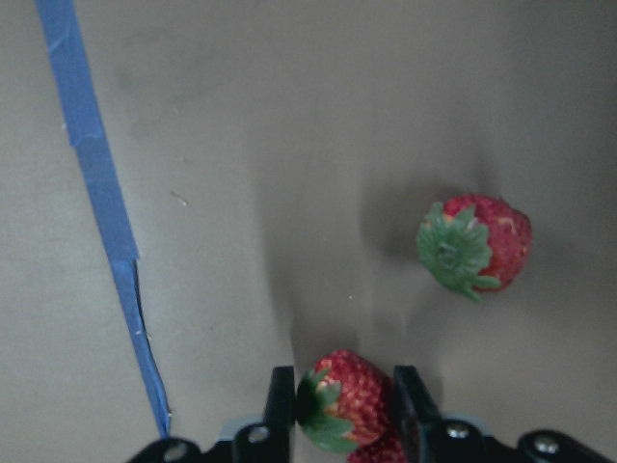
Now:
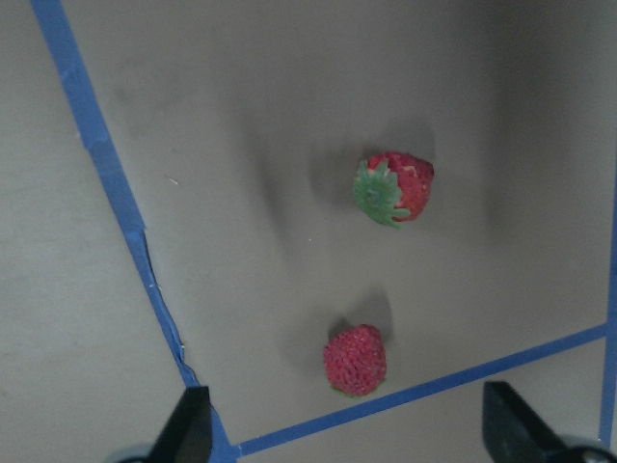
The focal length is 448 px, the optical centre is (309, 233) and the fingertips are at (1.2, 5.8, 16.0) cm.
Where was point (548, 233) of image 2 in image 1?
out of view
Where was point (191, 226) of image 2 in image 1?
[197, 261]
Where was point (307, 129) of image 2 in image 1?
[364, 152]
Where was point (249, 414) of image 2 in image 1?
out of view
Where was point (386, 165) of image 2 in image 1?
[471, 212]
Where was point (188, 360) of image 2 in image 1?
[175, 432]
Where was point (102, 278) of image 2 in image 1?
[77, 315]
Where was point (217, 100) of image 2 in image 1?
[250, 100]
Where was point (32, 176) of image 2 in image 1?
[2, 174]
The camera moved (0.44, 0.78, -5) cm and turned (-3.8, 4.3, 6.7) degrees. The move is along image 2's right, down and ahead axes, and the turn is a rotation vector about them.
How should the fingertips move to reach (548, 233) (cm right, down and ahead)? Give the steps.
Same point in image 1: out of view, so can't triangulate
Depth ≈ 23.2 cm
Right of the camera = (x - centre x) · depth / focal length = (548 - 309) · 23.2 / 448 = 12.4 cm
Down from the camera = (y - centre y) · depth / focal length = (233 - 233) · 23.2 / 448 = 0.0 cm
Offset = (right, down, depth) - fingertips = (12.4, 0.0, 23.2) - (1.2, 5.8, 16.0) = (11.2, -5.8, 7.2) cm
Between the fingers? no
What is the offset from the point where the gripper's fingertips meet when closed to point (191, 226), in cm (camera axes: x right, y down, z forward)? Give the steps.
Same point in image 1: (197, 261)
Lens distortion: small
Without the rotation = (197, 261) rotated by (3.8, -4.3, -6.7) degrees = (163, 247)
Shift in x = 163 - 191 = -28 px
Pixels from centre = 163 - 309 = -146 px
Depth = (focal length · move right - pixels from centre · move ahead) / shift = (448 · 0.44 - (-146) · (-5)) / (-28) = (197.12 - 730) / (-28) = -532.88 / (-28) = 19.0 cm
Right of the camera = (x - centre x) · depth / focal length = (191 - 309) · 19.0 / 448 = -5.0 cm
Down from the camera = (y - centre y) · depth / focal length = (226 - 233) · 19.0 / 448 = -0.3 cm
Offset = (right, down, depth) - fingertips = (-5.0, -0.3, 19.0) - (1.2, 5.8, 16.0) = (-6.2, -6.1, 3.0) cm
Between the fingers? no
